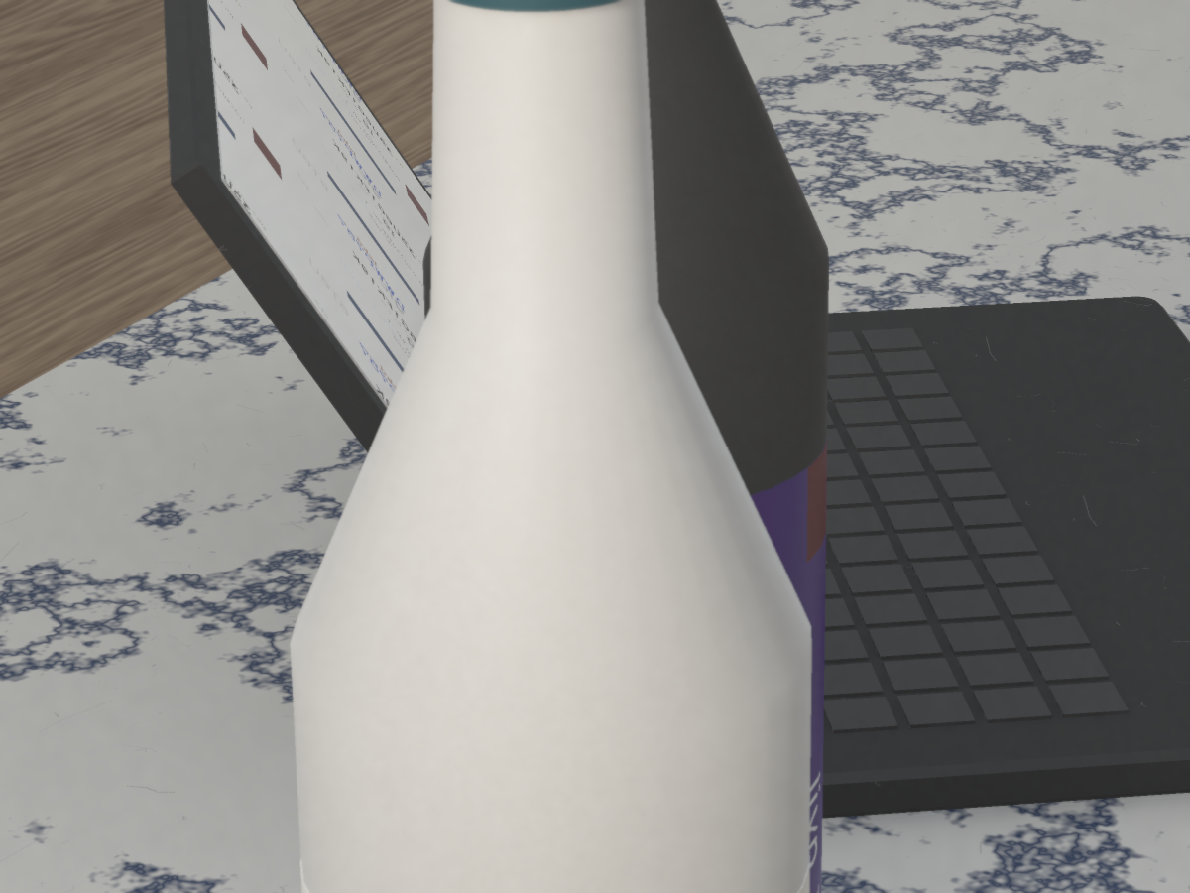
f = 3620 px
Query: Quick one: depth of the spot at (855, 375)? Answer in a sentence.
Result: From the viewpoint of this photo, the spot at (855, 375) is 108.9 centimeters away.
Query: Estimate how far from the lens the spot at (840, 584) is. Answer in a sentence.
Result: The spot at (840, 584) has a depth from the camera of 95.3 centimeters.
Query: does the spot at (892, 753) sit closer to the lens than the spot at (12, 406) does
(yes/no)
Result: yes
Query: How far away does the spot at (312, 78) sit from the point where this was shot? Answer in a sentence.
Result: The camera sees the spot at (312, 78) at a depth of 101.5 centimeters.
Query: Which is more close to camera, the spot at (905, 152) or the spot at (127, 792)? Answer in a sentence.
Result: Measured from the camera, the closer of the spot at (905, 152) and the spot at (127, 792) is the spot at (127, 792).
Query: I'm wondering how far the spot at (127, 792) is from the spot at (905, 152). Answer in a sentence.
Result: A string stretched from the spot at (905, 152) to the spot at (127, 792) would measure 53.6 centimeters.
